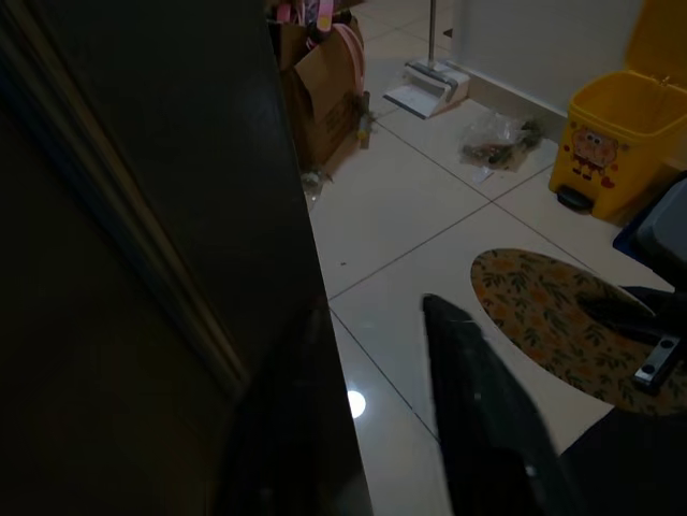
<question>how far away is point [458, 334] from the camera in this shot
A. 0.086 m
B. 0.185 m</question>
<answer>A</answer>
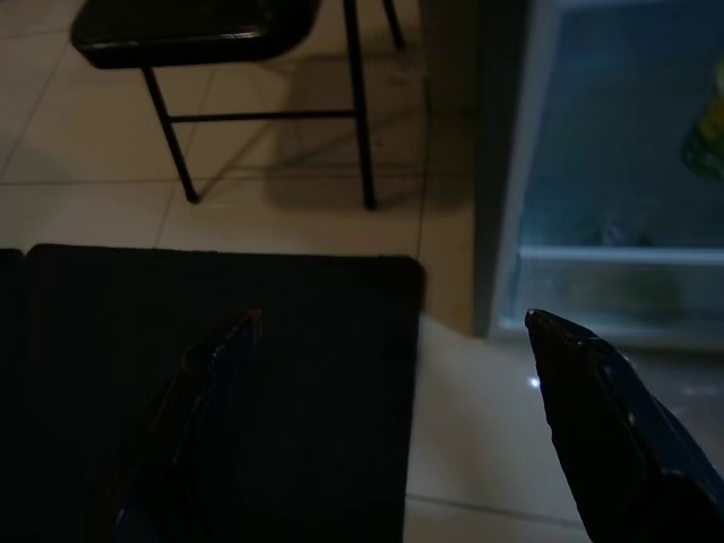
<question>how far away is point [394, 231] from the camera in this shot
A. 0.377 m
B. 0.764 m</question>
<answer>B</answer>
